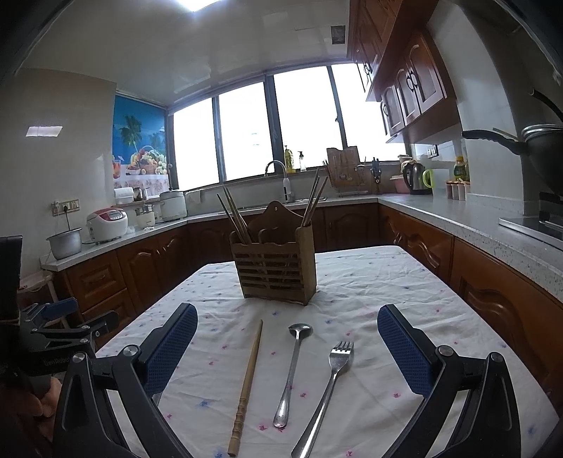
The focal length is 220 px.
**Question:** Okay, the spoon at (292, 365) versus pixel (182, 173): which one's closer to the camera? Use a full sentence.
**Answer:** The nearer to the camera, of the spoon at (292, 365) and pixel (182, 173), is the spoon at (292, 365).

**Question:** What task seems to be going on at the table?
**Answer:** It looks like utensils are being sorted or put into the slatted holder.

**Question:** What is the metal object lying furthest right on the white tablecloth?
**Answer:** It is a silver metal fork.

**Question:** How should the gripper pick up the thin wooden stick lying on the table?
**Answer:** Grip gently across its middle.

